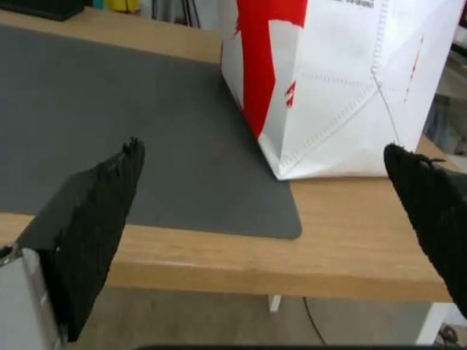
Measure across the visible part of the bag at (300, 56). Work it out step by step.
Real size: about 30.0 cm
Endpoints: (221, 56), (447, 56)
Size in the image = 447 - 221 = 226 px
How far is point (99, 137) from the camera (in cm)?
38.4
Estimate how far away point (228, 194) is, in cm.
35.5
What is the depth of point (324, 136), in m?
0.362
